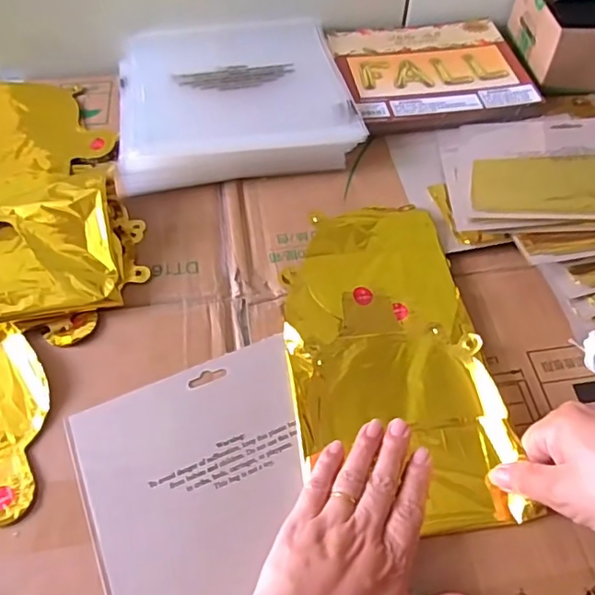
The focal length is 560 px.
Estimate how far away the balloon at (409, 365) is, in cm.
41.4
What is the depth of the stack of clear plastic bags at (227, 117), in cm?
56.3
